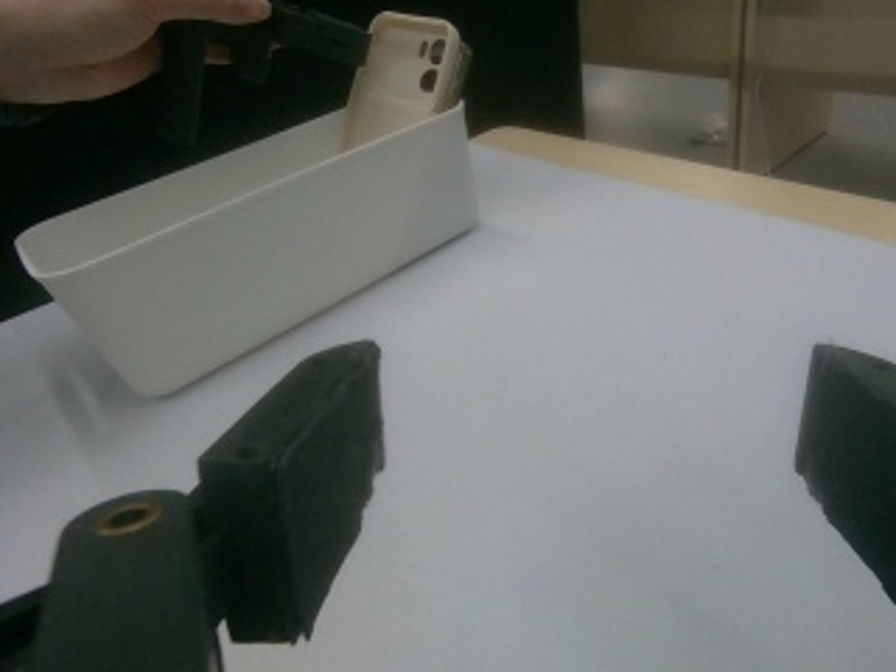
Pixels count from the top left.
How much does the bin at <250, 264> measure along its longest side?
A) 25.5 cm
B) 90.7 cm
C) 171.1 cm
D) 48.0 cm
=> A)
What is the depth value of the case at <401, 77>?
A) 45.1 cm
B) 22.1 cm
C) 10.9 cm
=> A)
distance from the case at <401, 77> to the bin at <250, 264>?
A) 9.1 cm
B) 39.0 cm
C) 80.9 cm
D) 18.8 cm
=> D)
